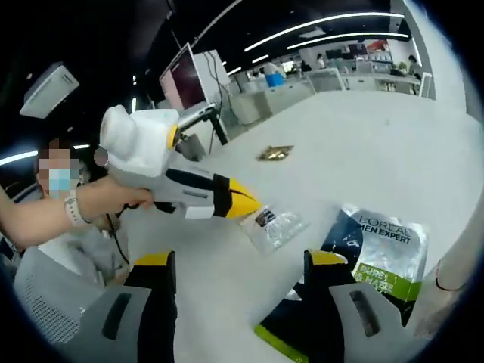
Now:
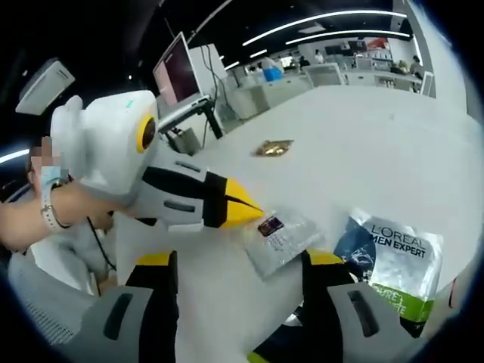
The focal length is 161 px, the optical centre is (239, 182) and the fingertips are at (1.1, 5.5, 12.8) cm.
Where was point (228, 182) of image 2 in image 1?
[230, 181]
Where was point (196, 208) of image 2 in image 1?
[208, 196]
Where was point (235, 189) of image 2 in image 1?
[238, 186]
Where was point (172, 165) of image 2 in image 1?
[186, 168]
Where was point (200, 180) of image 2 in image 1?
[210, 178]
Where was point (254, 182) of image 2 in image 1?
[257, 183]
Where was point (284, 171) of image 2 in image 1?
[284, 173]
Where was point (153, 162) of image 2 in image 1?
[172, 166]
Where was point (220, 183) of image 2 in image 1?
[224, 181]
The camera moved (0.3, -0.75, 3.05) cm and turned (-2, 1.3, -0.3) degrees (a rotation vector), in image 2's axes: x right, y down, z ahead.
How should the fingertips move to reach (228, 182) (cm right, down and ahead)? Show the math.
Same point in image 1: (230, 181)
Lens distortion: small
Without the rotation = (230, 181) rotated by (2, -1.3, 0.3) degrees = (226, 175)
Parallax in y = 175 − 182 = -7 px, too small to triangulate
Depth ≈ 16.5 cm
Right of the camera = (x − centre x) × depth ÷ focal length = (228 − 239) × 16.5 ÷ 161 = -1.1 cm
Down from the camera = (y − centre y) × depth ÷ focal length = (182 − 182) × 16.5 ÷ 161 = 0.0 cm
Offset = (right, down, depth) − fingertips = (-1.1, 0.0, 16.5) − (1.1, 5.5, 12.8) = (-2.2, -5.5, 3.7) cm
If I closed now, would that point be between the fingertips? no
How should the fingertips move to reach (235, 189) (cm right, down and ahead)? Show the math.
Same point in image 1: (238, 186)
Lens distortion: small
Without the rotation = (238, 186) rotated by (2, -1.3, 0.3) degrees = (234, 180)
Parallax in y = 180 − 189 = -9 px, too small to triangulate
Depth ≈ 16.5 cm
Right of the camera = (x − centre x) × depth ÷ focal length = (235 − 239) × 16.5 ÷ 161 = -0.4 cm
Down from the camera = (y − centre y) × depth ÷ focal length = (189 − 182) × 16.5 ÷ 161 = 0.7 cm
Offset = (right, down, depth) − fingertips = (-0.4, 0.7, 16.5) − (1.1, 5.5, 12.8) = (-1.5, -4.8, 3.7) cm
If I closed now, would that point be between the fingertips? no
